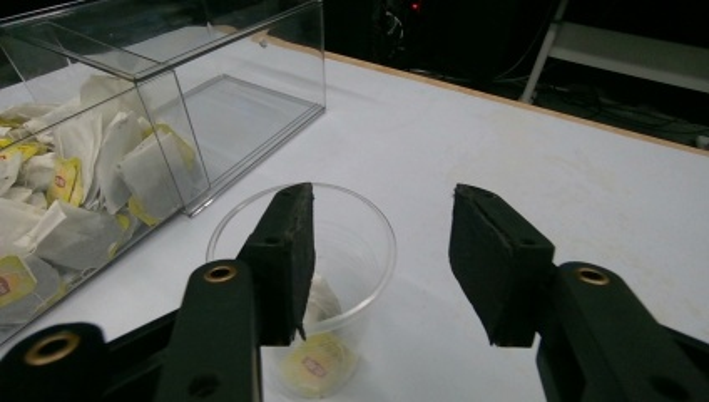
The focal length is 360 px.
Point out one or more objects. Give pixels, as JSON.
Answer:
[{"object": "tea bag", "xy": [318, 355]}]

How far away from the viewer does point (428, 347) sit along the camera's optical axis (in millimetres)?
203

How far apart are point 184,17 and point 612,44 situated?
1690 millimetres

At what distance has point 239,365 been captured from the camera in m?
0.050

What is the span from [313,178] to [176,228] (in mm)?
111

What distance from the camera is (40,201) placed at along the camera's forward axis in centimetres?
21.7

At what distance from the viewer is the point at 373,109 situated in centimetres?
38.6

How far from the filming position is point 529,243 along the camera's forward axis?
0.074 meters

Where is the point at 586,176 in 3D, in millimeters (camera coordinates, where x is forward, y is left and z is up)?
(314, -203, 22)

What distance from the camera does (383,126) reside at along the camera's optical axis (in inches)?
14.31

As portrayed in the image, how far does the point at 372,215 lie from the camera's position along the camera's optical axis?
0.155 metres

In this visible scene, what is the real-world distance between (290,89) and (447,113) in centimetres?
16.9

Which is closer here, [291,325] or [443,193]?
[291,325]

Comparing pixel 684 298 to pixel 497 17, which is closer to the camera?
pixel 684 298

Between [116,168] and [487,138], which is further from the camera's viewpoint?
[487,138]

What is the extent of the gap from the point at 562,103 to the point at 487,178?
1698mm

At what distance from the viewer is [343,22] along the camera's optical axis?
1457 millimetres

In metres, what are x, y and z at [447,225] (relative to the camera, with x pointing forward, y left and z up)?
(0.269, -0.070, -0.017)
